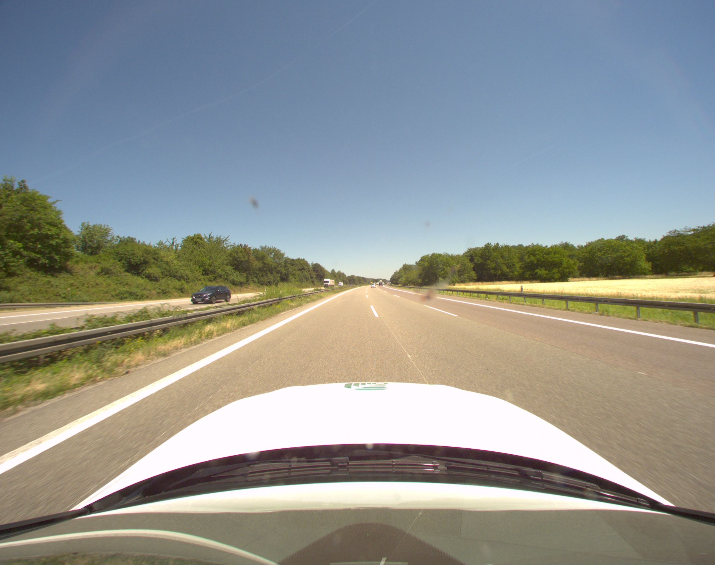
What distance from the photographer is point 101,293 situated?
27.9m

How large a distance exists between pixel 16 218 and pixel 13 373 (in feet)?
102

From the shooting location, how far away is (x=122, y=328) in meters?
6.16

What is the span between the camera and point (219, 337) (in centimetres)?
793

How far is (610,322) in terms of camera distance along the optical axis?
10264mm

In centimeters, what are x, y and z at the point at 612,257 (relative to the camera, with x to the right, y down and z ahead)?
(7135, -665, 7643)

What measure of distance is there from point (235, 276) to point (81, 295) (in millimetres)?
34645

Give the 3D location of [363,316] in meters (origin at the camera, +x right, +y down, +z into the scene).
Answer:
(0.08, 1.68, 12.94)

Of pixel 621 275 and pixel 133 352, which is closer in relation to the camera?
pixel 133 352

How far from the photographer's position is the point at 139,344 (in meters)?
6.20

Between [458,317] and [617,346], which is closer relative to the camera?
[617,346]

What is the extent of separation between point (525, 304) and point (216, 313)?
18567 millimetres

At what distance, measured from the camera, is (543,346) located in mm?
6455

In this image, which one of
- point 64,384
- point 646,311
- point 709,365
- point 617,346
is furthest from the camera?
point 646,311

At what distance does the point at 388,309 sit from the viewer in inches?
631

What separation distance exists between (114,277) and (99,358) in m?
37.0

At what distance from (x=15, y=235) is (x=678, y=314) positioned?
48.4 metres

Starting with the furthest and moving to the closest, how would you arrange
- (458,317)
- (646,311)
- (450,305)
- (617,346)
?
(450,305), (646,311), (458,317), (617,346)

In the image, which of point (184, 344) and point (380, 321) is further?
point (380, 321)

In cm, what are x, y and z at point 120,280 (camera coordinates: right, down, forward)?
(-2863, 0, 3159)

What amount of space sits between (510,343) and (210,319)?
32.8 ft

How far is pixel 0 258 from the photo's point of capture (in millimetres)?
21485

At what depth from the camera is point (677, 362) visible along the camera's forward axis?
5.13m
